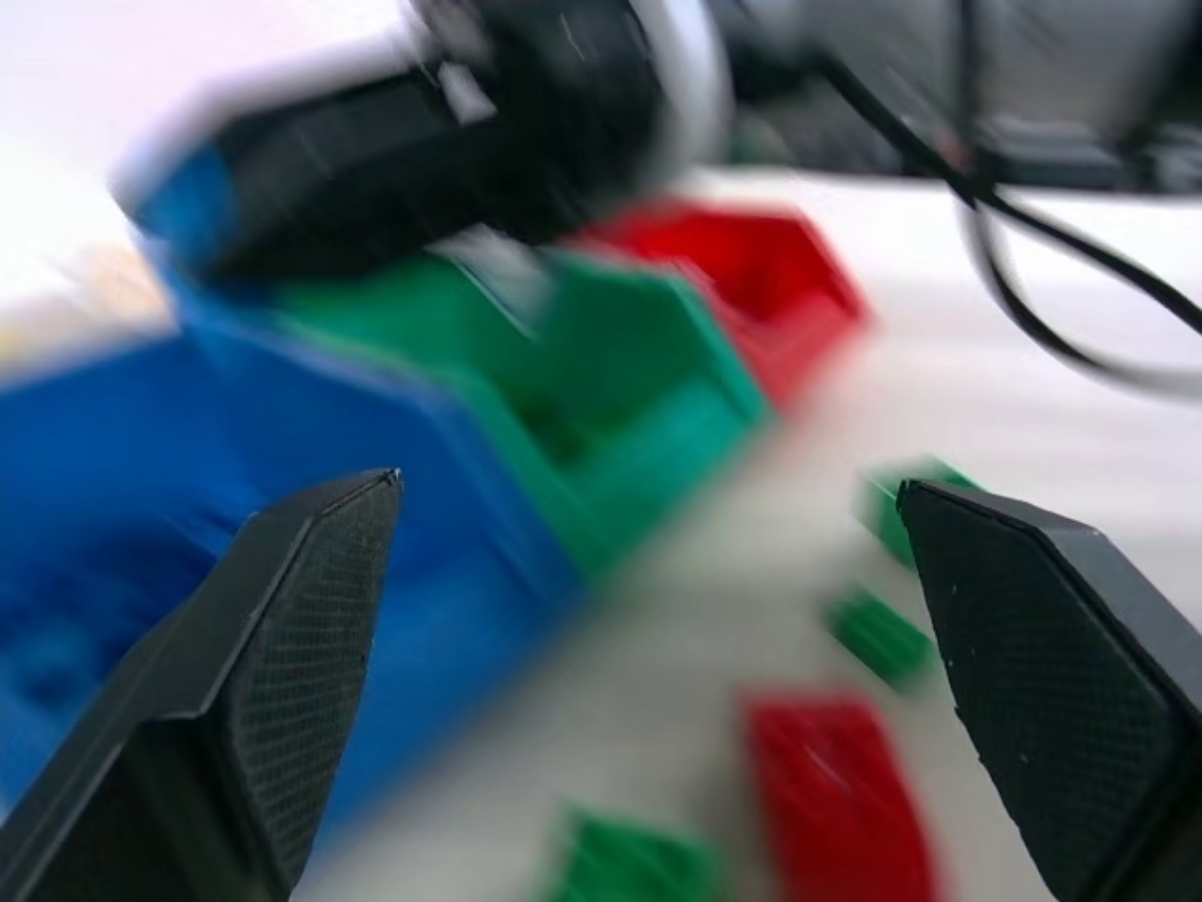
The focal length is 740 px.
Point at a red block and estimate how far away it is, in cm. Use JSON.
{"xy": [846, 835], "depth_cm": 14.5}
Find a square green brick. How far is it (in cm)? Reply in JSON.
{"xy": [620, 863], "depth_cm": 14.2}
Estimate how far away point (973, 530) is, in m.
0.084
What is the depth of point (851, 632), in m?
0.211
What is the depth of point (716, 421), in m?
0.256
